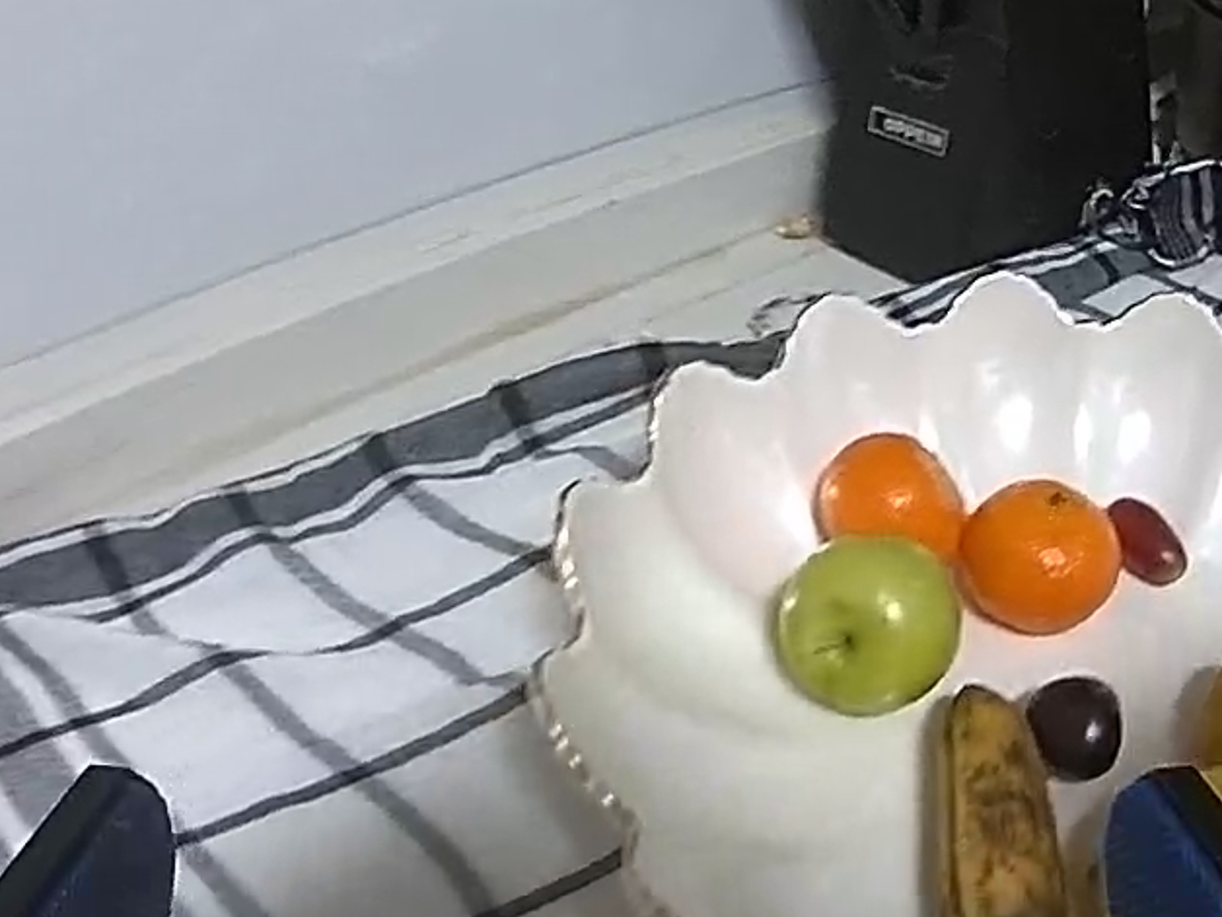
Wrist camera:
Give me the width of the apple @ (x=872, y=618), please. 4.9 centimetres
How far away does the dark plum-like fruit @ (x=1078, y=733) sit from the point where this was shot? 28.7 centimetres
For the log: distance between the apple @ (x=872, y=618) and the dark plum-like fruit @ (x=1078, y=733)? 6.2 centimetres
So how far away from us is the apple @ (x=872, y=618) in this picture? 30.1 centimetres
